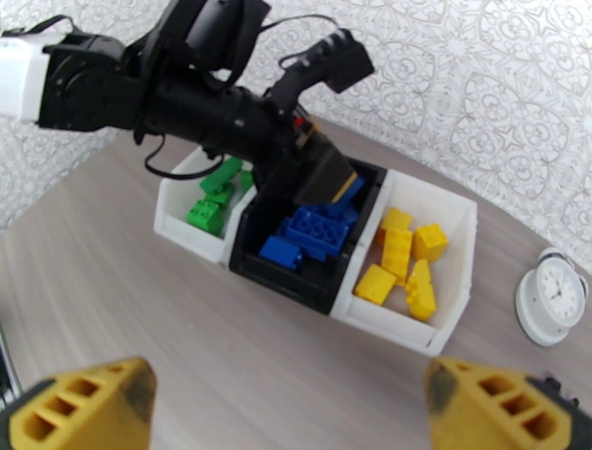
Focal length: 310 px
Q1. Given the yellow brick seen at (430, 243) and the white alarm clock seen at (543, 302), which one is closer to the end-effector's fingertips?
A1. The yellow brick.

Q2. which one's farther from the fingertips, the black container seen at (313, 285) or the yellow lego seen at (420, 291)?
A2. The yellow lego.

